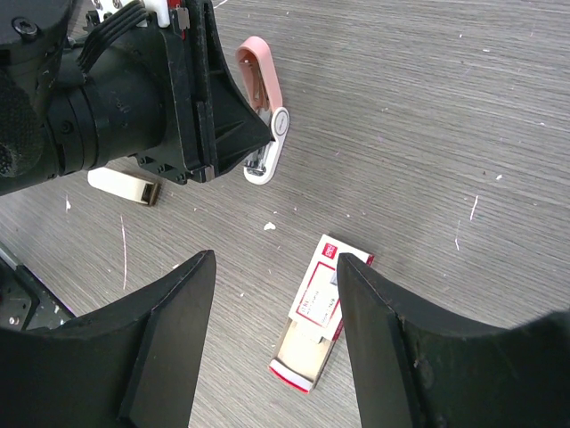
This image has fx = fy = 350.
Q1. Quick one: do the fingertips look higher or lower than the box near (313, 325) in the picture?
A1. Higher

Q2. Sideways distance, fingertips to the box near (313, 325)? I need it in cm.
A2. 2.7 cm right

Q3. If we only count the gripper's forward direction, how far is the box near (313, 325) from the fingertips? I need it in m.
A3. Roughly 0.021 m

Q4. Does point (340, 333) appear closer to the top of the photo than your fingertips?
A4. No

